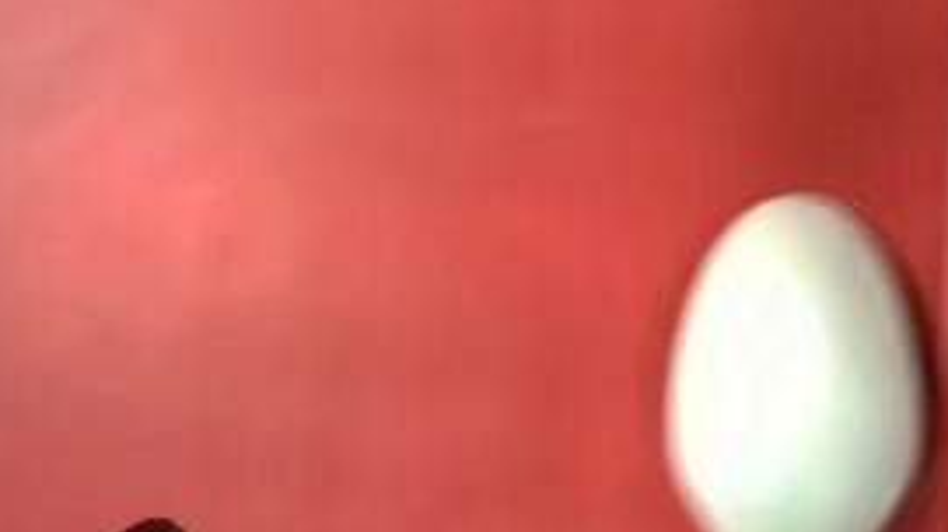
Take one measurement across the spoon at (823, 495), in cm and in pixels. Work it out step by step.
Physical size ≈ 3.0 cm
Endpoints: (683, 495), (904, 495)
Size in pixels = 904 - 683 = 221 px
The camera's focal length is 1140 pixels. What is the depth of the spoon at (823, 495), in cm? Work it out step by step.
Depth = focal length · physical size / size in pixels = 1140 · 3.0 / 221 = 15.5 cm
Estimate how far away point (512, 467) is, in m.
0.168
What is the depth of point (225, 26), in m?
0.180
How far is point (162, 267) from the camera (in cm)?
17.8
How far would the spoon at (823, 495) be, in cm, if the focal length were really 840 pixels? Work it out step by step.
Depth = focal length · physical size / size in pixels = 840 · 3.0 / 221 = 11.4 cm
